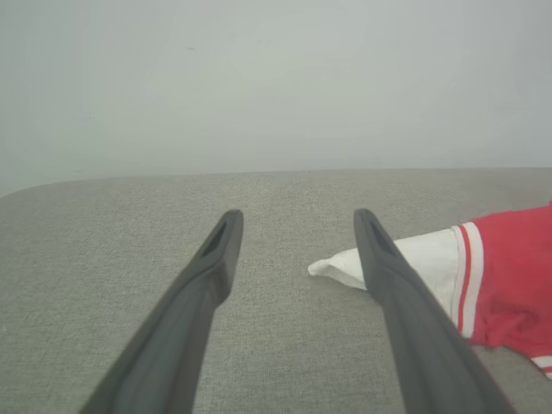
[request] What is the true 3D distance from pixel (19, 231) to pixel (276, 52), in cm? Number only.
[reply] 44.6
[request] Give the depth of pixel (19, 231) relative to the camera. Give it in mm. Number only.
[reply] 335
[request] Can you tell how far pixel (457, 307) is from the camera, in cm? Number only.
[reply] 19.8
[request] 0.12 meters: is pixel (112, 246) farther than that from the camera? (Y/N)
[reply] Y
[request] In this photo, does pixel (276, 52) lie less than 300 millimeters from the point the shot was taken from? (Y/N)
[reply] N
